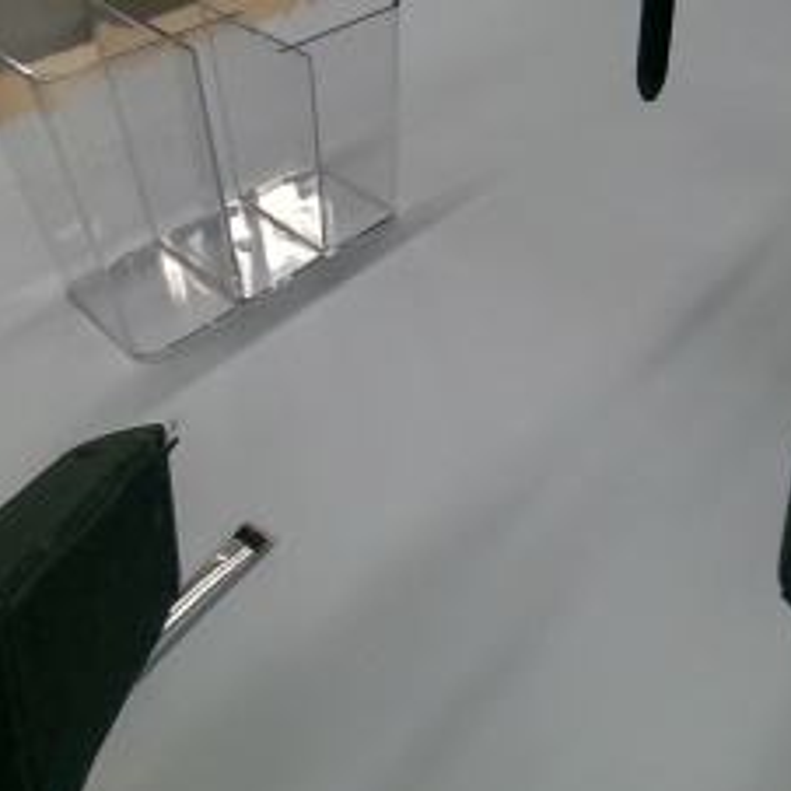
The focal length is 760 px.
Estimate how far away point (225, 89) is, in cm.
22.4
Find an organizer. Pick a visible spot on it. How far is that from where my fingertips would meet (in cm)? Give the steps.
Where the fingertips would meet: pixel (465, 470), depth ≈ 11.4 cm
Organizer: pixel (194, 117), depth ≈ 22.2 cm
Forward = object depth - fingertip depth = 22.2 - 11.4 = 10.8 cm
Right of the fingertips ≈ -7.0 cm
Down from the fingertips ≈ -9.6 cm
Distance = sqrt(forward^2 + right^2 + down^2) = sqrt(10.8^2 + (-7.0)^2 + (-9.6)^2) = 16.1 cm
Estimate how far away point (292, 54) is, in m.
0.235
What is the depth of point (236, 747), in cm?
18.2
